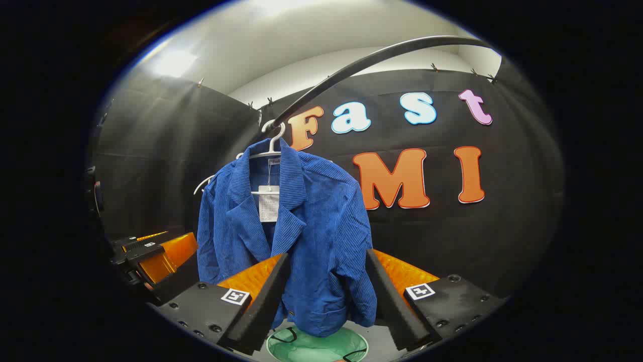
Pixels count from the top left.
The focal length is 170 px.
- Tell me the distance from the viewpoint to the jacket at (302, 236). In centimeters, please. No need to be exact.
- It's about 31 centimeters away.
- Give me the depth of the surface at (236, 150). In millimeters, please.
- It's about 989 millimeters away.
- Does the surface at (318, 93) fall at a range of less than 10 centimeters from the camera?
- Nope
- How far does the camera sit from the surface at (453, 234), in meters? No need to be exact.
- It's roughly 0.56 meters from the lens.
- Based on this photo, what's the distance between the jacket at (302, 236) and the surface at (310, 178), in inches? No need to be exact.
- The distance is about 5 inches.
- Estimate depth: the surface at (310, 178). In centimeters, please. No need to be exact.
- I'd say 34 centimeters.
